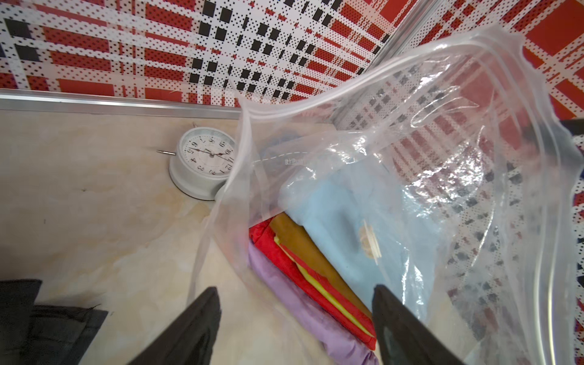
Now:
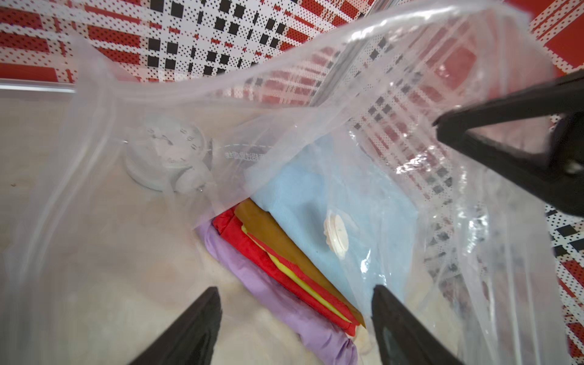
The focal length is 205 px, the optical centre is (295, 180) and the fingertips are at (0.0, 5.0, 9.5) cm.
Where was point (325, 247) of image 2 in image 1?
[355, 263]
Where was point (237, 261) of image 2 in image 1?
[268, 269]
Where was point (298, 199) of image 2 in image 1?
[331, 216]
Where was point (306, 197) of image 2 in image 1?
[338, 215]
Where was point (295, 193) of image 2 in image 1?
[328, 210]
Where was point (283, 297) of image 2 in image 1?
[310, 306]
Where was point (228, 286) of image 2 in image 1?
[259, 292]
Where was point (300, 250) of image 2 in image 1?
[330, 264]
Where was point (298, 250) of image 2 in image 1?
[328, 264]
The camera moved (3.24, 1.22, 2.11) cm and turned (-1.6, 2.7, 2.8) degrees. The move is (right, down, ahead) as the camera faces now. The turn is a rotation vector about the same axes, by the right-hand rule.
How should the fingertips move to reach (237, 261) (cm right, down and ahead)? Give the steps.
Same point in image 1: (268, 269)
Lens distortion: small
With the camera's turn undone = (268, 269) rotated by (1.6, -2.7, -2.8) degrees = (263, 264)
Parallax in x = 263 - 237 = 26 px
Pixels from centre = 263 - 295 = -32 px
Depth = (focal length * move right - pixels from centre * move ahead) / parallax = (205 * 3.24 - (-32) * 2.11) / 26 = (664.2 - (-67.52)) / 26 = 731.72 / 26 = 28.1 cm
Right of the camera ~ -7.9 cm
Down from the camera ~ 10.4 cm
From the fingertips = (right, down, depth) - fingertips = (-7.9, 10.4, 28.1) - (0.0, 5.0, 9.5) = (-7.9, 5.4, 18.6) cm
If I closed now, would that point be between the fingertips? no
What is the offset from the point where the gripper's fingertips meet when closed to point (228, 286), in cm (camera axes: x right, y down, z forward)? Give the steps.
Same point in image 1: (259, 292)
Lens distortion: small
With the camera's turn undone = (259, 292) rotated by (1.6, -2.7, -2.8) degrees = (255, 287)
Parallax in x = 255 - 228 = 27 px
Pixels from centre = 255 - 295 = -40 px
Depth = (focal length * move right - pixels from centre * move ahead) / parallax = (205 * 3.24 - (-40) * 2.11) / 27 = (664.2 - (-84.4)) / 27 = 748.6 / 27 = 27.7 cm
Right of the camera ~ -9.0 cm
Down from the camera ~ 13.4 cm
From the fingertips = (right, down, depth) - fingertips = (-9.0, 13.4, 27.7) - (0.0, 5.0, 9.5) = (-9.0, 8.4, 18.2) cm
If I closed now, would that point be between the fingertips? no
